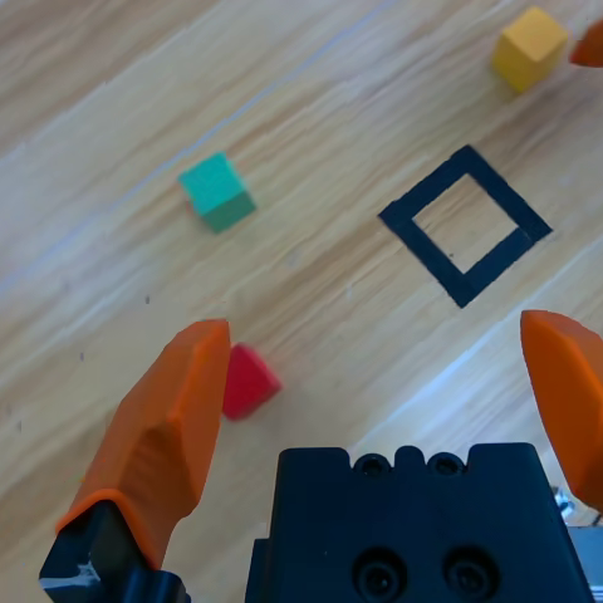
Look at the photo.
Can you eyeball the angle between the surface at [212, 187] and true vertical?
Approx. 90°

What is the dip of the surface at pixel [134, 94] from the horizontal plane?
Approx. 0°

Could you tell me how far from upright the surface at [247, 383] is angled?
Approx. 88°

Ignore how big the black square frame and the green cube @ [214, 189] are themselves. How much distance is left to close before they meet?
Approx. 10.2cm

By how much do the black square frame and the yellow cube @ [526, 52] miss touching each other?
Approx. 6.3cm

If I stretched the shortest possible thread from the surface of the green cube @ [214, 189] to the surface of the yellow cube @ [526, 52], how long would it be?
Approx. 23.7cm

